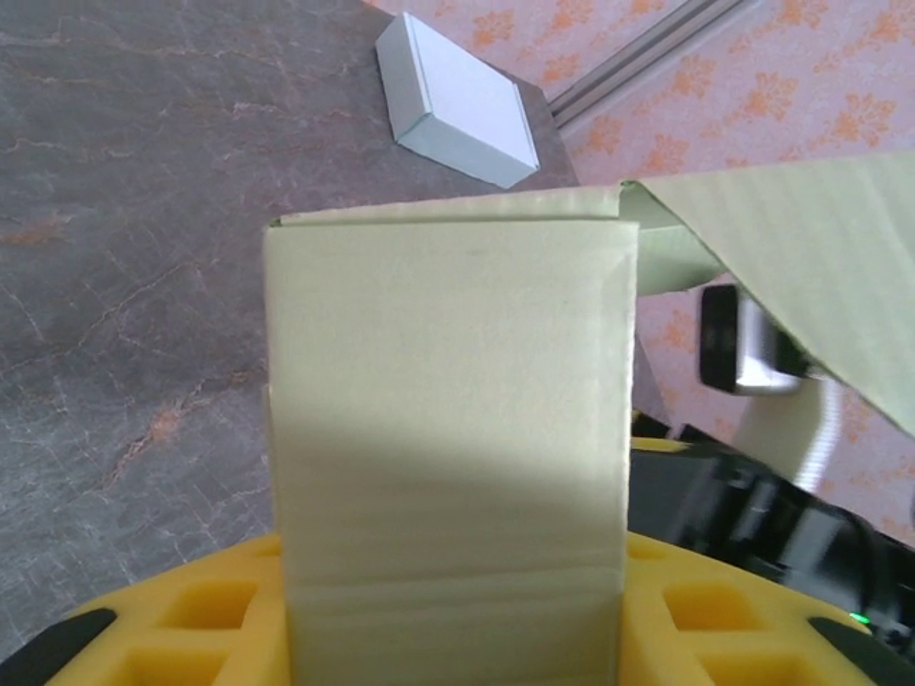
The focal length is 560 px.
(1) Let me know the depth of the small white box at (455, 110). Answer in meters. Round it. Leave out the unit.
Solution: 0.46
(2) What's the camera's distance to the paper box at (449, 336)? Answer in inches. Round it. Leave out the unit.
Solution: 2
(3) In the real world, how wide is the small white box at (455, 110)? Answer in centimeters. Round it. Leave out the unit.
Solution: 17
